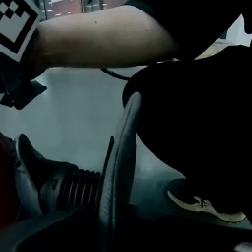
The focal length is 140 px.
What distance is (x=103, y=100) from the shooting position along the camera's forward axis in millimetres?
1149

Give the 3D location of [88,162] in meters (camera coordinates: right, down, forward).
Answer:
(-0.174, 0.172, 0.639)

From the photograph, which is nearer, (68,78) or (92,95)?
(92,95)

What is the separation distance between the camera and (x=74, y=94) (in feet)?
4.104

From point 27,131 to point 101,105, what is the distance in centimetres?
56.5

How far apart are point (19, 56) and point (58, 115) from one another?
3.000 ft

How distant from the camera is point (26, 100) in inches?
7.07

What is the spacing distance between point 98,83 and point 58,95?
1.459 ft

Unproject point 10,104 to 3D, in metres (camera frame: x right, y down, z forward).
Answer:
(-0.161, -0.033, 0.165)

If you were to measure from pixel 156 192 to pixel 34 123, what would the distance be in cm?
86.1

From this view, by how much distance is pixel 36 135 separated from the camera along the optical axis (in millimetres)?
771

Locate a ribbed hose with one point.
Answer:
(74,190)

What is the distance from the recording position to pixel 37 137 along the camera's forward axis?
75.8 cm

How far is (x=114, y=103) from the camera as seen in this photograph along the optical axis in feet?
3.647

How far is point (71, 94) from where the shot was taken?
1.250 meters

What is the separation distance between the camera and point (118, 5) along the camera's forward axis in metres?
1.590
